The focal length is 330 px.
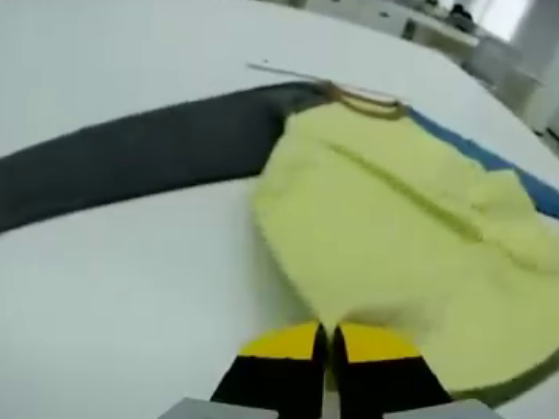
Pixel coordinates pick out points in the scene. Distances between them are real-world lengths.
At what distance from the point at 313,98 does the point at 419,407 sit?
38.6cm

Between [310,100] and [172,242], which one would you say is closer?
[172,242]

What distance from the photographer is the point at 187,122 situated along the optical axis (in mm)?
311

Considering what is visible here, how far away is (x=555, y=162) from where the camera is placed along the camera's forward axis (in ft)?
1.773

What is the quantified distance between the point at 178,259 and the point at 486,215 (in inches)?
11.60

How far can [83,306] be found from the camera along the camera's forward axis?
0.162 m

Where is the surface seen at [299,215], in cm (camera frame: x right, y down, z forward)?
(1.4, 0.4, 22.9)

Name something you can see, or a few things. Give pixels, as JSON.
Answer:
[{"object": "white table", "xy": [49, 301]}]

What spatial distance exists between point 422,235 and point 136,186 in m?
0.232

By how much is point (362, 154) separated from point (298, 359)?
0.251 meters

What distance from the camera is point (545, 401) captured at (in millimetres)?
161

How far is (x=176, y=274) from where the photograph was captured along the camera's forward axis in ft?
0.641

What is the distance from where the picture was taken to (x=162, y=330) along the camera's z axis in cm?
16.8

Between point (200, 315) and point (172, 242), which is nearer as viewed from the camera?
point (200, 315)

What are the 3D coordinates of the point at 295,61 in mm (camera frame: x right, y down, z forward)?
(21, -244, 509)

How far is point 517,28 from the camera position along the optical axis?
3563 millimetres

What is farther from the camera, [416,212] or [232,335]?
[416,212]

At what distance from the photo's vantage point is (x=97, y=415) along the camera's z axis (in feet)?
0.403
